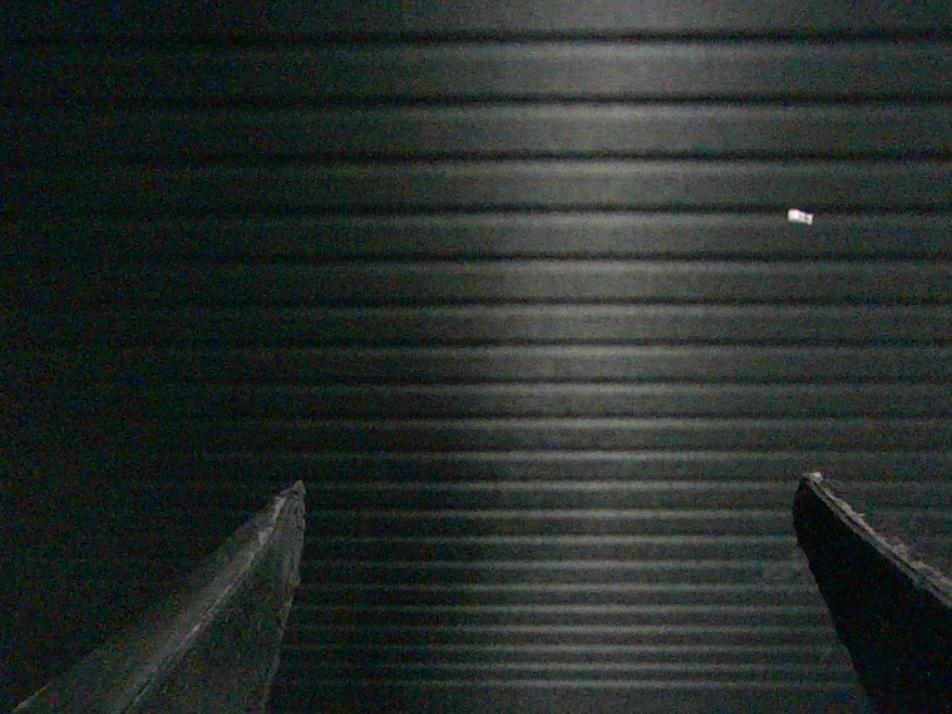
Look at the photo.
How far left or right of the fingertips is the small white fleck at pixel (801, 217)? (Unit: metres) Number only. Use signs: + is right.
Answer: +0.132
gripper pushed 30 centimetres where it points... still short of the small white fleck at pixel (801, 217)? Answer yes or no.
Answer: No
